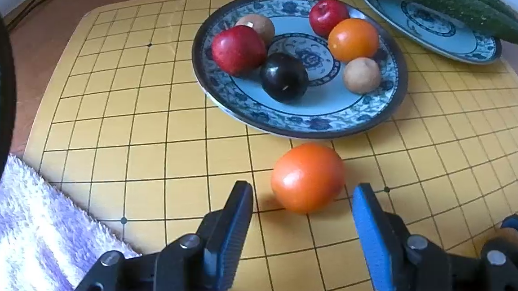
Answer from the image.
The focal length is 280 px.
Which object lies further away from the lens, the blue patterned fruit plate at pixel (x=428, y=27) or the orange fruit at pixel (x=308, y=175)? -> blue patterned fruit plate
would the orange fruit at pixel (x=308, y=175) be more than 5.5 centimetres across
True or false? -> False.
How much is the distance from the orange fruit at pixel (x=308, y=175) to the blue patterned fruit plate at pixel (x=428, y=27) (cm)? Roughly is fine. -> 22
